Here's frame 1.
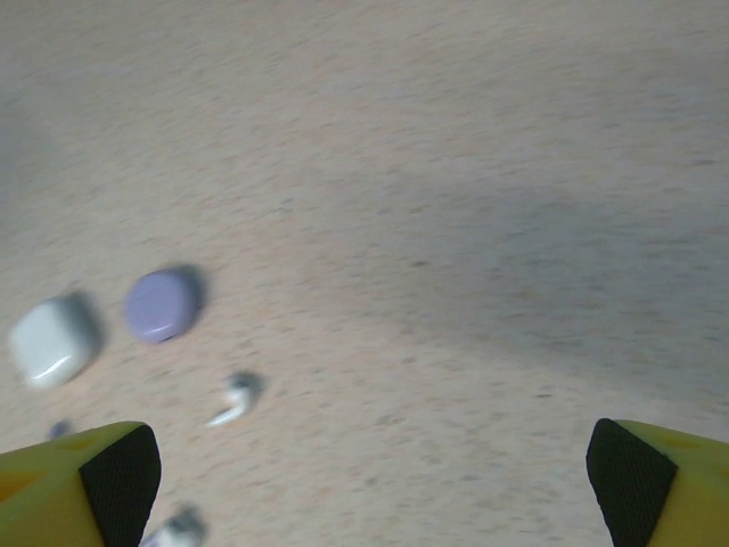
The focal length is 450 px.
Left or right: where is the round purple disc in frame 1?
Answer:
left
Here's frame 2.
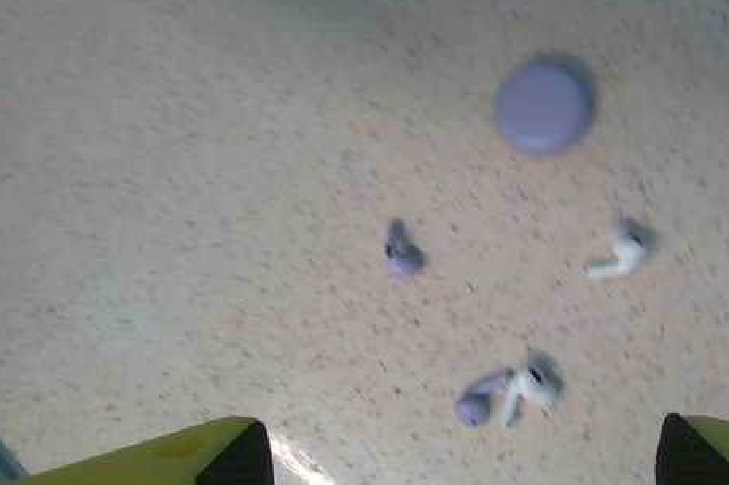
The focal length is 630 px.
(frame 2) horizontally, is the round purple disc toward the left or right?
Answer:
right
